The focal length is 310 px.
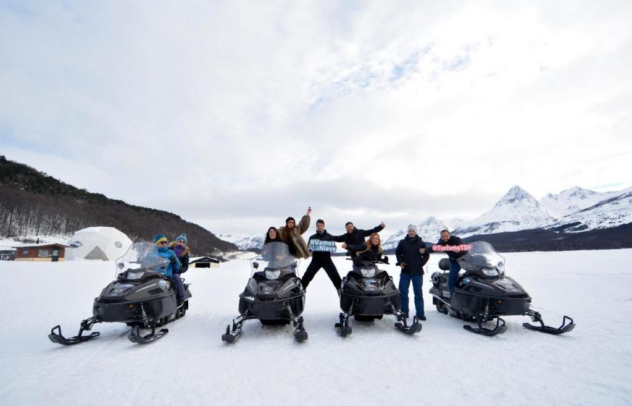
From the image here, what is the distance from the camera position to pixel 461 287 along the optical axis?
5.83 metres

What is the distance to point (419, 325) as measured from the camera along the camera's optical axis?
5.00 meters

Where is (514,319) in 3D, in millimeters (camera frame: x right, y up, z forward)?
(3891, -2275, 6102)

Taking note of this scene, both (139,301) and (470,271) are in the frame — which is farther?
(470,271)

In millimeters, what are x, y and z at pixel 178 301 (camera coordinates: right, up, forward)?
(-2859, -2034, 6449)

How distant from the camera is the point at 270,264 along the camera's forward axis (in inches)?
225

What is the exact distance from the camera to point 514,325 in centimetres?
558

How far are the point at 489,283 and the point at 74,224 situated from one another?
82.9 meters

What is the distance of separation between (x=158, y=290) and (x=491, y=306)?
558 cm

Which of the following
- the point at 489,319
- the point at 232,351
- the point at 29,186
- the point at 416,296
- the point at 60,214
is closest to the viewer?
the point at 232,351

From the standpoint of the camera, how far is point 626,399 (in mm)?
2805

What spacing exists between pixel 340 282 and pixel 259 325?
6.02ft

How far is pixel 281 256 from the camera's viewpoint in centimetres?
583

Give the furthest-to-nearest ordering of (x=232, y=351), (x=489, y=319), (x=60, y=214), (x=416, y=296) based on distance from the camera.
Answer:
(x=60, y=214) > (x=416, y=296) > (x=489, y=319) > (x=232, y=351)

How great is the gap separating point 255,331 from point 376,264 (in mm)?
2686

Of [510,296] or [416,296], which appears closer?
[510,296]

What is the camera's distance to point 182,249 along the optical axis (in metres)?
7.41

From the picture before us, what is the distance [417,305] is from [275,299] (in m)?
3.12

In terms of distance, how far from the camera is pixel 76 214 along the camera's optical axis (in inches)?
2817

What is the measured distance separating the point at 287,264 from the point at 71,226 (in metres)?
79.5

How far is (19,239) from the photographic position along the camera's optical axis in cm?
5341

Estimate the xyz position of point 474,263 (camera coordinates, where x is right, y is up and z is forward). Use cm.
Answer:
(302, -115, 591)

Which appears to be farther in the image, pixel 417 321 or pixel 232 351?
pixel 417 321
